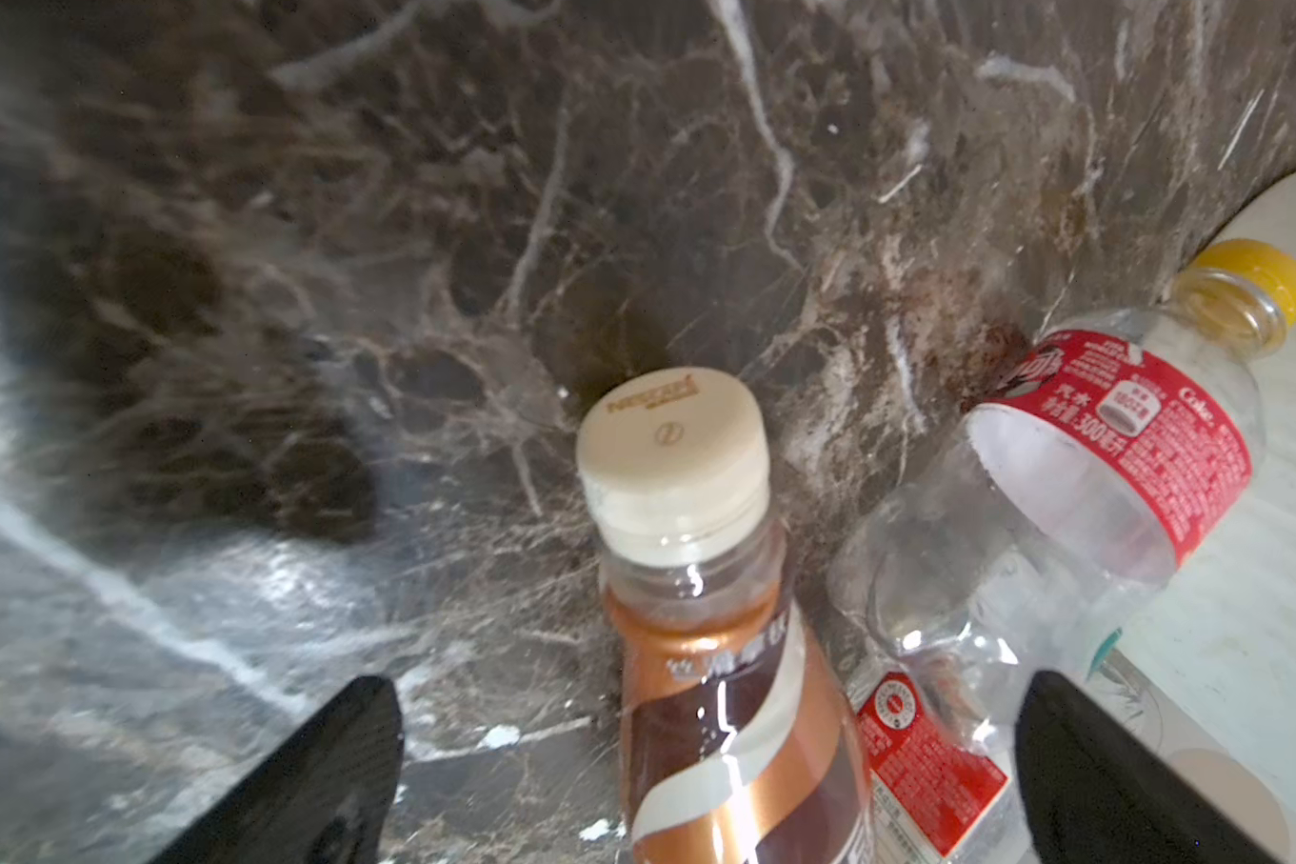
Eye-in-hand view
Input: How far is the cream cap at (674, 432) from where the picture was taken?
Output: 0.103m
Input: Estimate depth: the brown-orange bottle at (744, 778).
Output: 0.118m
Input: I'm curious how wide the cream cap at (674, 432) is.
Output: 0.030m
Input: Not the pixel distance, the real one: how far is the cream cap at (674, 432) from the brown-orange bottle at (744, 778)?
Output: 0.065m
